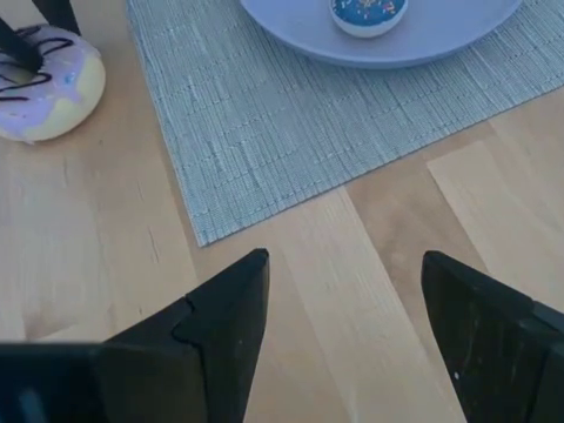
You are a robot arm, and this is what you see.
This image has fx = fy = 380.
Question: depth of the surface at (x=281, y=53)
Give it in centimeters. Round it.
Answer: 25

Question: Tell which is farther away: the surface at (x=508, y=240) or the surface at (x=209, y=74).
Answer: surface at (x=209, y=74)

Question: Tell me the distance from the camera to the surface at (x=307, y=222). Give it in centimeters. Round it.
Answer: 21

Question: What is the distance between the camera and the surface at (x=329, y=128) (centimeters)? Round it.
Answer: 23

